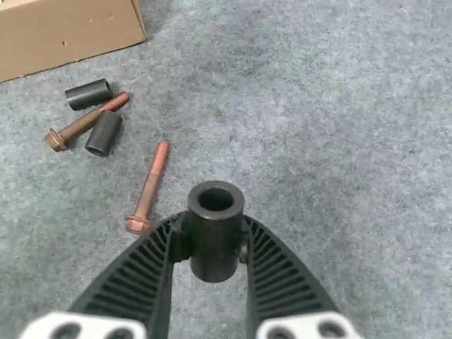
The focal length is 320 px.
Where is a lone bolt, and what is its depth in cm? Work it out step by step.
Pixel: (147, 187)
Edges: (133, 232), (169, 147)
Size in pixels = √((169 - 133)² + (232 - 147)²) = 92 px
Actual size ≈ 7.3 cm
Depth = focal length × actual size / size in pixels = 320 × 7.3 / 92 = 25.4 cm
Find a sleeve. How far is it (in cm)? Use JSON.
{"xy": [214, 258], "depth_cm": 11.7}
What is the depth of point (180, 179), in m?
0.255
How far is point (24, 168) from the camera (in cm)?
26.0
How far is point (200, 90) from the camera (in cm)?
28.4
